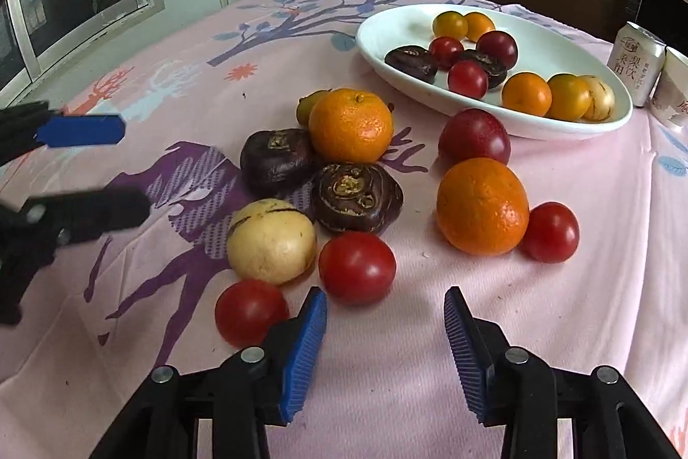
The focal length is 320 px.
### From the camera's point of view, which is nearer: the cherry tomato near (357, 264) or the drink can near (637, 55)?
cherry tomato

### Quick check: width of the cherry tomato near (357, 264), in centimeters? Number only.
3.0

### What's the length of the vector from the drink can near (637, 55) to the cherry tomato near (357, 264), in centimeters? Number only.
35.3

